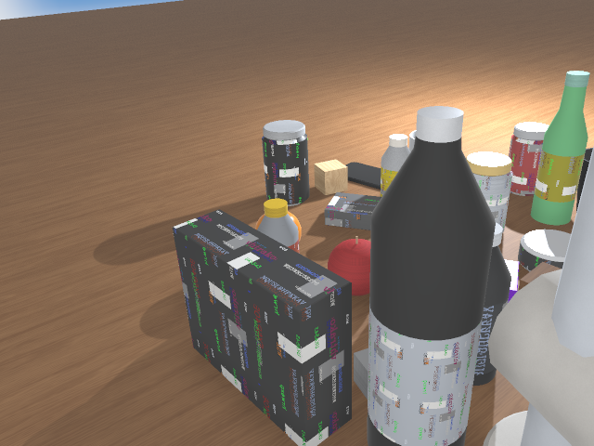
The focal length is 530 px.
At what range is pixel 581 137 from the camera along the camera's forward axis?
30.80 inches

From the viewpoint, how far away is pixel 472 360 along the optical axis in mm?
415

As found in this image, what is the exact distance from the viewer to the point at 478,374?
21.50 inches

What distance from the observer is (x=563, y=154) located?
2.604 ft

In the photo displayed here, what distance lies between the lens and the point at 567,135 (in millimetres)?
783

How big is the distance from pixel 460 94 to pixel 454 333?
4.328ft

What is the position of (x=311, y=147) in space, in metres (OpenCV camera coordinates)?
(0.033, -0.173, 1.222)

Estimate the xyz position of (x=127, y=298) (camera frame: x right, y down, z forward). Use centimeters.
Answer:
(-22.9, 10.2, 72.2)

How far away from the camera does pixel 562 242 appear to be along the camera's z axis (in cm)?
73.0

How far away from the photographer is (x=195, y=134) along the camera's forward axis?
1.349 metres

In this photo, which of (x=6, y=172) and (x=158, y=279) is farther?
(x=6, y=172)

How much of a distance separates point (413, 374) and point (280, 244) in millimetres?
174

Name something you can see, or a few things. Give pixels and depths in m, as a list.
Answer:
- box [351, 210]: 0.862 m
- jar [286, 161]: 0.907 m
- bottle [427, 290]: 0.368 m

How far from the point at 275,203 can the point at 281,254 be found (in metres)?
0.193

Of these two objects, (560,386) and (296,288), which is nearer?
(560,386)

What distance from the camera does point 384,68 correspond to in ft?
6.337

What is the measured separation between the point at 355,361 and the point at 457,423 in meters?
0.138

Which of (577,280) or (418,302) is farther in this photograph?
(418,302)
